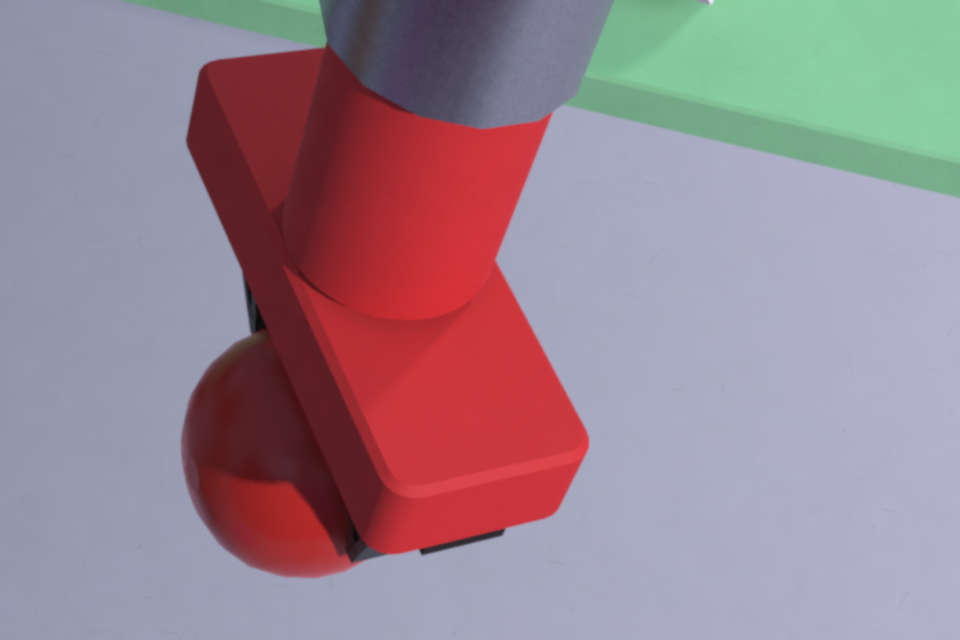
Give me the depth of the surface at column 558, row 116.
(a) 2007 mm
(b) 1165 mm
(c) 3455 mm
(a)
camera to the surface at column 251, row 440 distance pls
(a) 484 mm
(b) 807 mm
(a)
checking depth order, the surface at column 191, row 54 or the surface at column 854, row 617 nearer the camera?
(a) the surface at column 854, row 617
(b) the surface at column 191, row 54
(a)
The surface at column 517, row 34 is how far from the camera?
(a) 524 mm
(b) 259 mm
(c) 368 mm
(c)
How far away from the viewer does the surface at column 378, row 163 sit?
(a) 742 mm
(b) 219 mm
(c) 119 mm
(d) 403 mm
(d)
What's the z-distance of the surface at column 346, row 478 from the camera?
(a) 887 mm
(b) 433 mm
(c) 3726 mm
(d) 1818 mm
(b)
Could you work out the distance between the surface at column 854, row 617 and the surface at column 251, row 440?
(a) 1321 mm
(b) 2844 mm
(c) 900 mm
(d) 1938 mm
(a)
